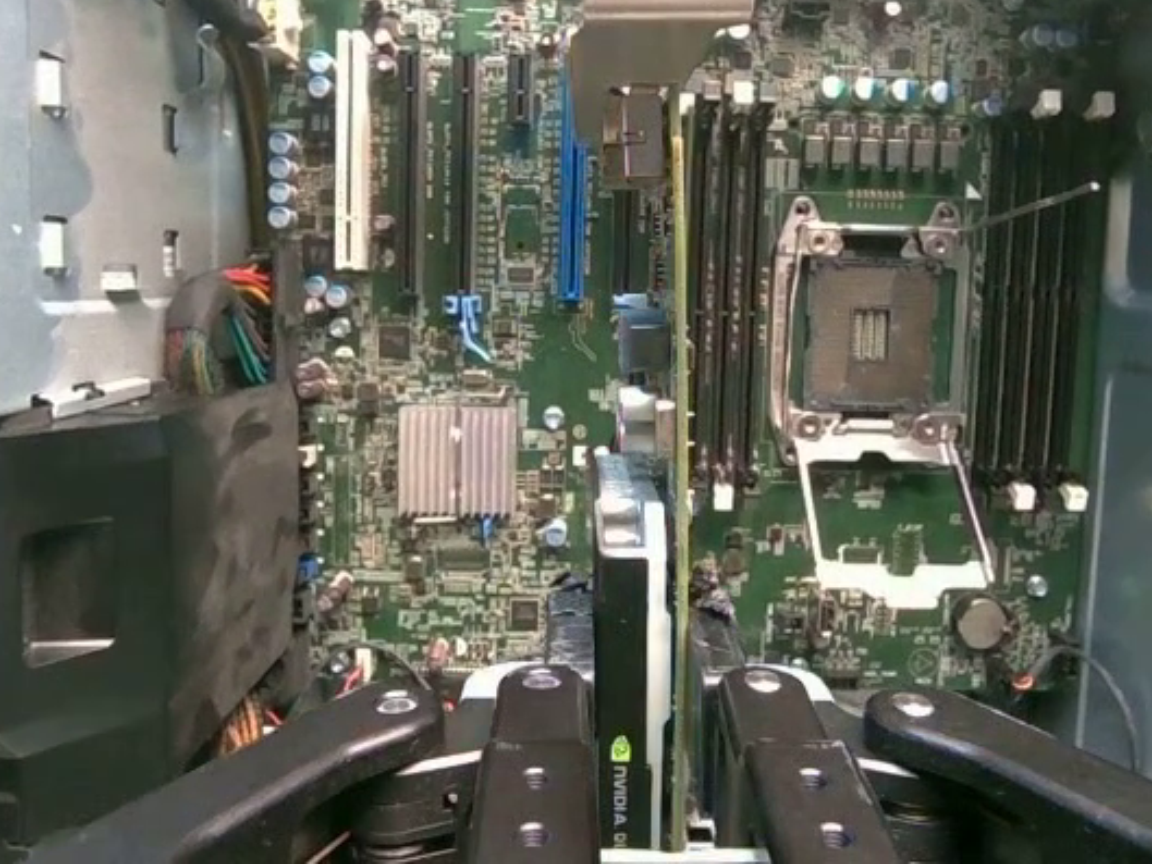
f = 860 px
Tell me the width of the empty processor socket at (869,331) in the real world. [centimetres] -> 4.9
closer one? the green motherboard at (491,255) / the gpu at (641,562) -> gpu
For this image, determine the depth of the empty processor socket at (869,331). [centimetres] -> 33.0
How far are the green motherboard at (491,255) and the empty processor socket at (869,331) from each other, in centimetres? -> 14.8
